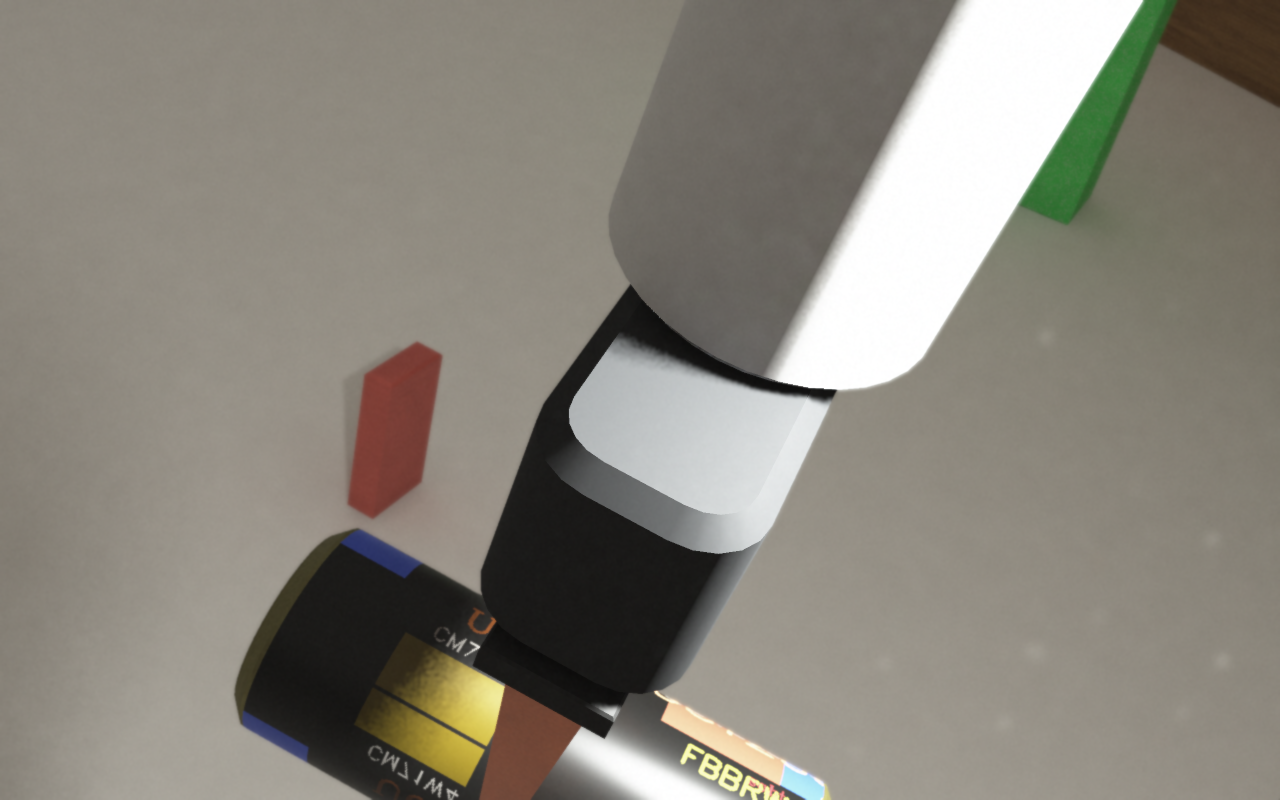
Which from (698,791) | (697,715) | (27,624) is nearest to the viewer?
(698,791)

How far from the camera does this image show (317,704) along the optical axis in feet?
1.034

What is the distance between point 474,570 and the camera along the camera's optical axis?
68.57 inches

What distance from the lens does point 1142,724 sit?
1777 millimetres

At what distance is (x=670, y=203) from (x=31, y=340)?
1901 mm

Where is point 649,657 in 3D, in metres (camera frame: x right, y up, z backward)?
(0.001, -0.038, -0.210)

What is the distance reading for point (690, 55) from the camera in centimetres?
19.3

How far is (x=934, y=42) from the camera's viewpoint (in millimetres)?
170

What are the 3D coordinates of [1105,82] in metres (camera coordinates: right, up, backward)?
(0.910, 0.621, -2.807)

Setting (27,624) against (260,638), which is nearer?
(260,638)

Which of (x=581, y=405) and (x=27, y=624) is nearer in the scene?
(x=581, y=405)

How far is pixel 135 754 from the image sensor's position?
1.421 meters

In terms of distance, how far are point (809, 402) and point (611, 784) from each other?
13.1 cm

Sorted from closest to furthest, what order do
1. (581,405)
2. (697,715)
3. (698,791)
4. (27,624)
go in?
(581,405), (698,791), (697,715), (27,624)

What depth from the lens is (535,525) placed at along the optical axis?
201 mm

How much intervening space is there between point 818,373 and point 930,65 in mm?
52

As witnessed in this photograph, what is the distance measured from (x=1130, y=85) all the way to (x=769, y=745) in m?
1.763

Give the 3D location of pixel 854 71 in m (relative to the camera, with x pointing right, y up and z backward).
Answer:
(0.026, 0.040, -0.175)

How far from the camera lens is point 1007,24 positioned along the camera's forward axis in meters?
0.168

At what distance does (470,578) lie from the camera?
172.9 centimetres

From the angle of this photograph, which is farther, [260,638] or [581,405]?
[260,638]

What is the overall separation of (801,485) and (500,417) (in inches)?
17.10

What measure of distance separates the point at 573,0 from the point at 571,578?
3.359 metres
